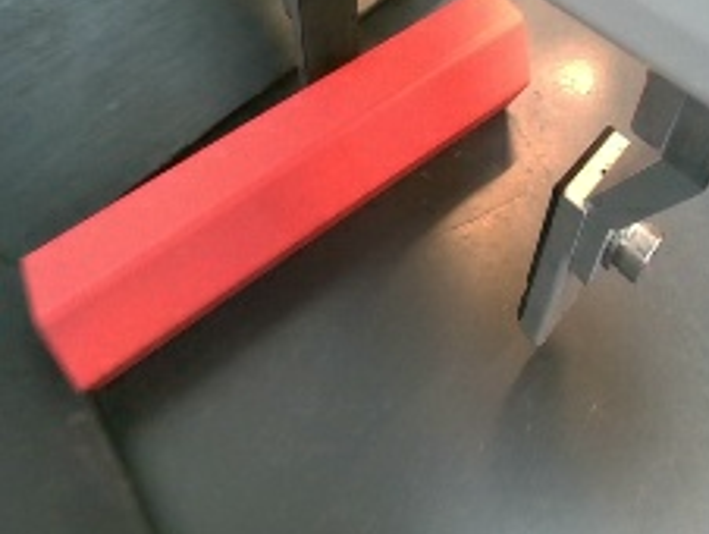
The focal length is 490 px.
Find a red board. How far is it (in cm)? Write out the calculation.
Location: (123, 281)
Edges: (43, 334), (519, 17)
Span in the image = sqrt((519 - 43)^2 + (334 - 17)^2) = 572 px
Physical span: about 14.7 cm
Depth = focal length * physical span / span in the image = 490 * 14.7 / 572 = 12.6 cm
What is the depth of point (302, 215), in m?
0.139
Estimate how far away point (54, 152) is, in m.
0.145
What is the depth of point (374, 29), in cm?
19.5
